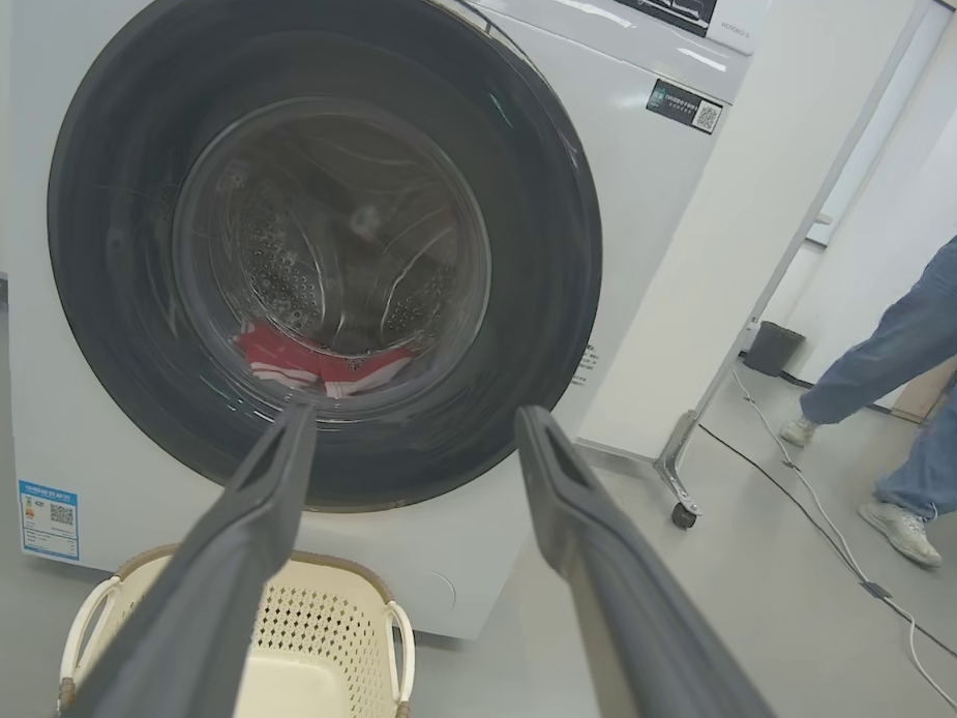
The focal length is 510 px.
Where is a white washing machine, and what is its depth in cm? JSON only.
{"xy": [356, 168], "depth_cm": 47.3}
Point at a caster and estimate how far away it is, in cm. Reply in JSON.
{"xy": [683, 517], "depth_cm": 118.3}
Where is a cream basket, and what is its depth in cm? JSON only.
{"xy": [320, 669], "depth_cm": 59.8}
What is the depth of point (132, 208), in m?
0.434
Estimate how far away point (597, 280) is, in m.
0.429
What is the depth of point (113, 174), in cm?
41.2
